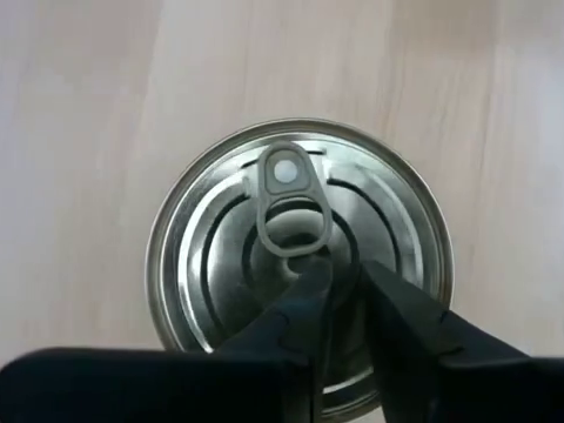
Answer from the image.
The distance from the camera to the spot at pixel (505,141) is 13.4cm.
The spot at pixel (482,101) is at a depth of 13.5cm.
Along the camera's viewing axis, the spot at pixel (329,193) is 11.6cm out.
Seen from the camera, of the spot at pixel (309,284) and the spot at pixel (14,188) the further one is the spot at pixel (14,188).
